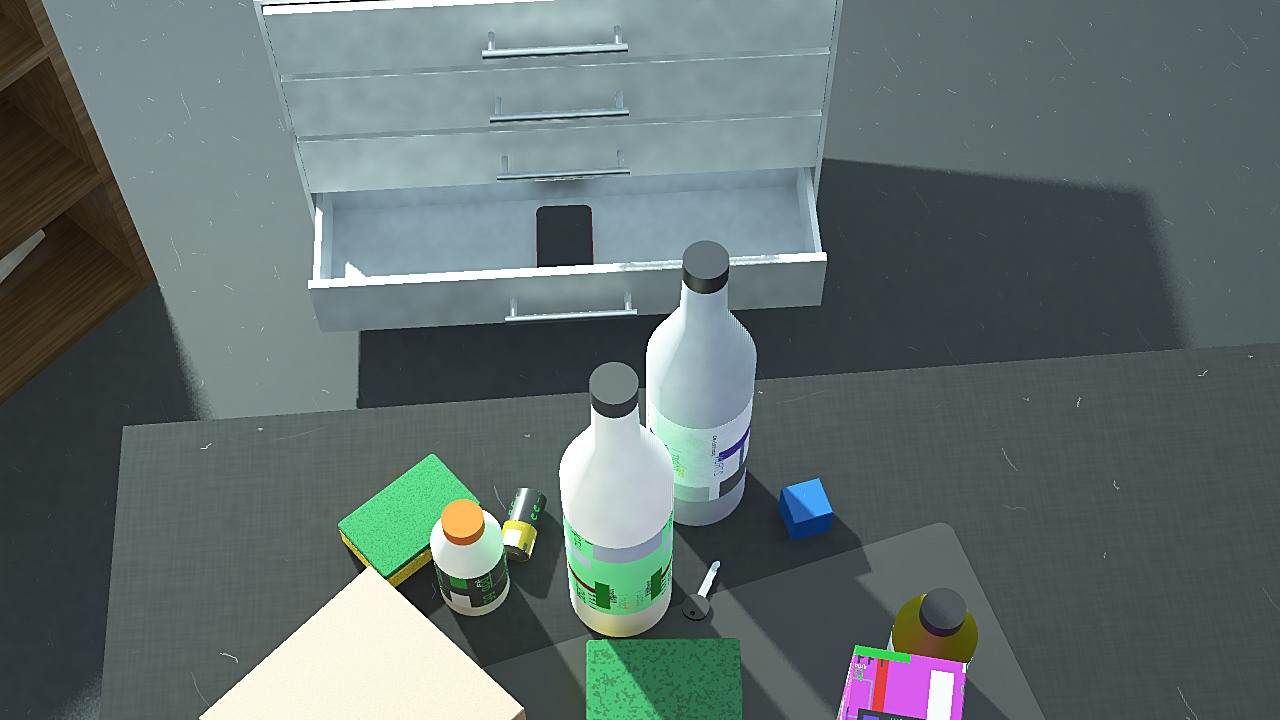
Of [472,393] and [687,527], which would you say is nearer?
[687,527]

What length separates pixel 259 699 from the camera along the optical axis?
1.242 metres

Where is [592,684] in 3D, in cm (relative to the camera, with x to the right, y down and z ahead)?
(-3.4, 23.0, 126.3)

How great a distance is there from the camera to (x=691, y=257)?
1.134m

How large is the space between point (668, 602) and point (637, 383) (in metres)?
0.296

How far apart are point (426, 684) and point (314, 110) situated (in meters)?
1.003

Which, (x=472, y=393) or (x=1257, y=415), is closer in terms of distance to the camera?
(x=1257, y=415)

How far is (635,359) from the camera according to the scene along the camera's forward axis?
234.7 cm

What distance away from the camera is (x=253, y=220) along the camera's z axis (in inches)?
97.23

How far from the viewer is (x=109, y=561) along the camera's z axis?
2197mm

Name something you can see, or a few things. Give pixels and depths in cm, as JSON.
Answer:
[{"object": "bottle", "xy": [470, 558], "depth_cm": 126.1}]

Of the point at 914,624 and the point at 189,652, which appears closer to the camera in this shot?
the point at 914,624

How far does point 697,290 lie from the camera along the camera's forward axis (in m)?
1.138

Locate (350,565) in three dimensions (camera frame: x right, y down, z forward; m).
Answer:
(-0.219, 0.156, 1.353)

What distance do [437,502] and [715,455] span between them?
0.224 m

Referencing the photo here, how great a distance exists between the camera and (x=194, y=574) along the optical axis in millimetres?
1350

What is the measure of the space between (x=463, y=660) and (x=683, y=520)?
21.0 centimetres

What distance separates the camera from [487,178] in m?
2.205
